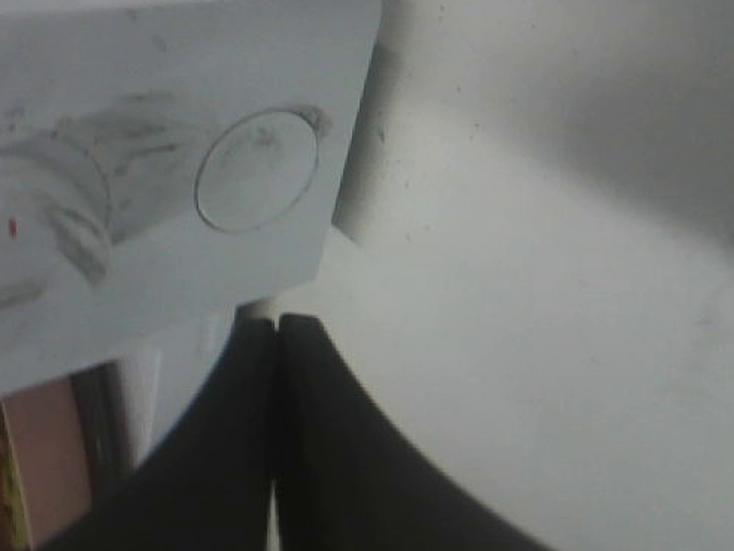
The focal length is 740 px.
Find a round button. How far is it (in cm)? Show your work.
Position in the image: (258, 169)
Edge pixels: (206, 222), (307, 121)
Span in pixels = sqrt((307 - 206)**2 + (222 - 121)**2) = 143 px
Actual span ~ 3.5 cm
Distance = focal length * actual span / span in pixels = 740 * 3.5 / 143 = 18.1 cm
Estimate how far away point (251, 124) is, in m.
0.170
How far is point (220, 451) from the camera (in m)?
0.078
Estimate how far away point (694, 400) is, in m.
0.150
